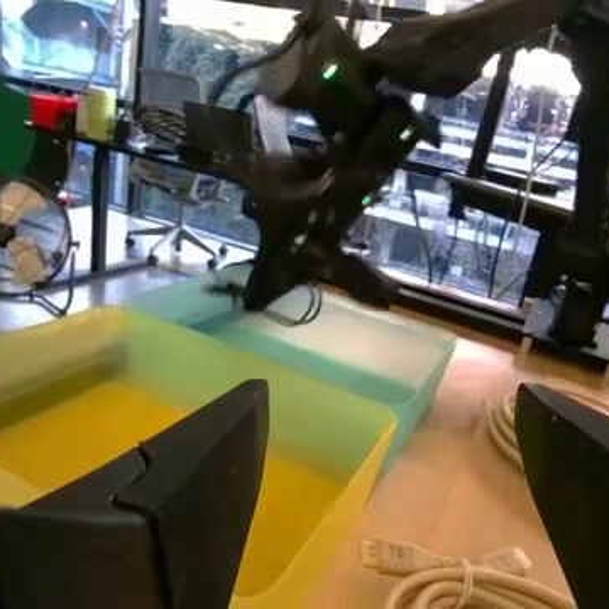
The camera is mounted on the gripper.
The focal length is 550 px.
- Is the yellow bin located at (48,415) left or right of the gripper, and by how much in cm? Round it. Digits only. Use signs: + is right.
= -22
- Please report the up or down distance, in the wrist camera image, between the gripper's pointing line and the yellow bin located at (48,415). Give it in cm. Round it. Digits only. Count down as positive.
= 15
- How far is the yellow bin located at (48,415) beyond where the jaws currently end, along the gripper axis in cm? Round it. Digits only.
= 25
